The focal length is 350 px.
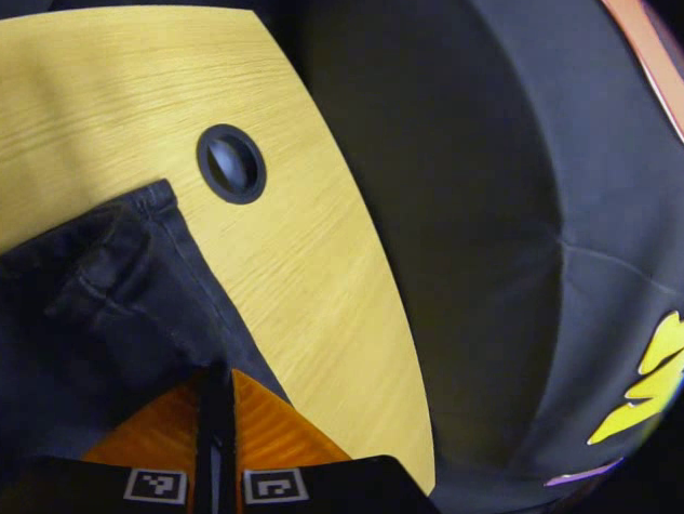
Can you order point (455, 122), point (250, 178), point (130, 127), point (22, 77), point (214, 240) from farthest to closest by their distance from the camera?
point (455, 122) > point (250, 178) > point (214, 240) > point (130, 127) > point (22, 77)

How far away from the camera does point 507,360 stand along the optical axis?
1.219 feet

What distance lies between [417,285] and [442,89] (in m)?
0.222

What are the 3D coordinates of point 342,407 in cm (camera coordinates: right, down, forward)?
(0.9, 13.9, 26.4)

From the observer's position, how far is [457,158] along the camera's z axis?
0.271 metres

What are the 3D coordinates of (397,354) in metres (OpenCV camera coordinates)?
(0.066, 0.119, 0.367)

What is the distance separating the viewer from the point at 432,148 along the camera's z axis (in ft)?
0.901

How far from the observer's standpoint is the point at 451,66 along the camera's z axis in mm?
222

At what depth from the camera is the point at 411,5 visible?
199mm

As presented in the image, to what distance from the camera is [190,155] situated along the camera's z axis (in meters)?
0.164

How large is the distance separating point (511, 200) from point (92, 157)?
0.299 m

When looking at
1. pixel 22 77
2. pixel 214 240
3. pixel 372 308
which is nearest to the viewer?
pixel 22 77

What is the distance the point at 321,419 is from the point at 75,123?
0.266 metres

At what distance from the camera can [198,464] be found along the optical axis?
0.071 metres

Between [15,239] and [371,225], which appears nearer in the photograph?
[15,239]

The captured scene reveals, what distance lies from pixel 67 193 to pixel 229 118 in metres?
0.124

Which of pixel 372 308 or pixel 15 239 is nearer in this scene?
pixel 15 239

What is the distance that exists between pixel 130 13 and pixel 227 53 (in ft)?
0.273

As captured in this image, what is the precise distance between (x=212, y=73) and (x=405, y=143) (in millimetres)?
170

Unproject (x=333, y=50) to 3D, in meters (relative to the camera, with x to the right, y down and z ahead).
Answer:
(0.008, -0.197, 0.251)

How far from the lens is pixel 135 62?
0.451ft

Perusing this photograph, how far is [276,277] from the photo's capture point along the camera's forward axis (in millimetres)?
211

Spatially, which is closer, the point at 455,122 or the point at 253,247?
the point at 253,247
